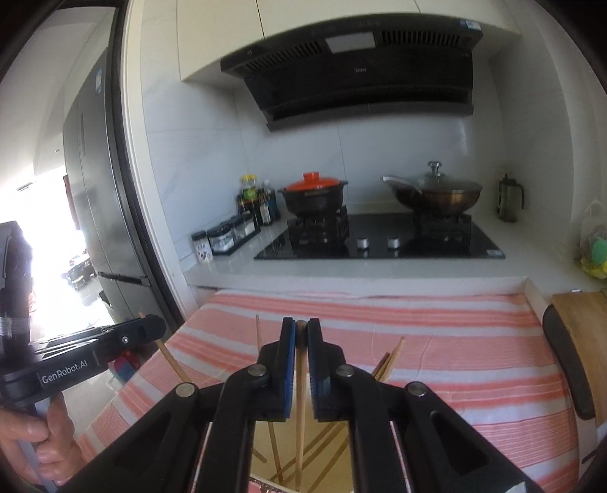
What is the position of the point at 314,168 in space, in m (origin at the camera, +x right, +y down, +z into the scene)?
(0.070, -0.425, 1.002)

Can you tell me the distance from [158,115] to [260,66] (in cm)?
39.7

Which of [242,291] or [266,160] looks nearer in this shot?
[242,291]

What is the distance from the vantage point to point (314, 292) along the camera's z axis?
0.572 meters

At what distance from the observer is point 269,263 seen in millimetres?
675

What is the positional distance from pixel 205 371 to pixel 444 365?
0.436m

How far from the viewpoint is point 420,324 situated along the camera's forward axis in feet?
1.340

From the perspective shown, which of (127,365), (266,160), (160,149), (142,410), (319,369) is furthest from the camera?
(127,365)

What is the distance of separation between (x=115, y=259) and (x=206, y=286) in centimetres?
57.3

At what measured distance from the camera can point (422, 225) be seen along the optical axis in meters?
0.635

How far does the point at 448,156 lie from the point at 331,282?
0.773 metres

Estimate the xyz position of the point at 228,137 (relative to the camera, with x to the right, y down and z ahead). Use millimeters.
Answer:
(-330, -577, 935)

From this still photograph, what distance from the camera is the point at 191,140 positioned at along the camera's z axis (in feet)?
2.410

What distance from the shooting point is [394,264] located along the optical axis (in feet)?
1.778

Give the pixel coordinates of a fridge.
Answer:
[98, 212]

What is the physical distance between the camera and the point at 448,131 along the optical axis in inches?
27.96

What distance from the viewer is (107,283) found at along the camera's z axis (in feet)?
3.419

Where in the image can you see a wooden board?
[579,319]

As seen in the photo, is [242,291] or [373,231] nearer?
[242,291]
